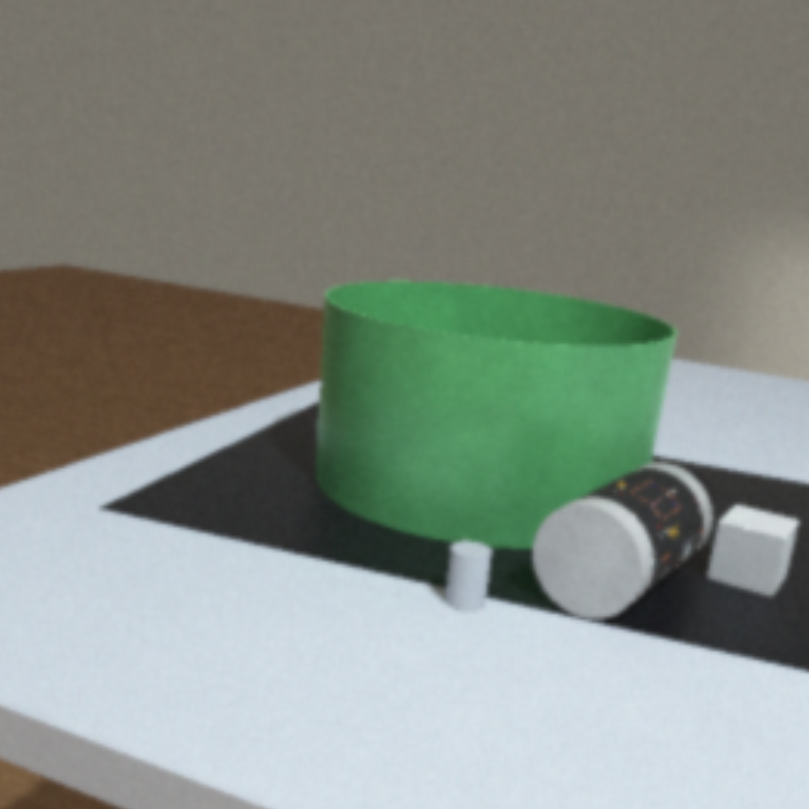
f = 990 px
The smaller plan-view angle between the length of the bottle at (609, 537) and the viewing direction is 34 degrees.
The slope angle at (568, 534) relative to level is 90 degrees.
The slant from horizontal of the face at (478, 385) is 89 degrees.
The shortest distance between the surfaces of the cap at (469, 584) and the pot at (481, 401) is 7 centimeters.
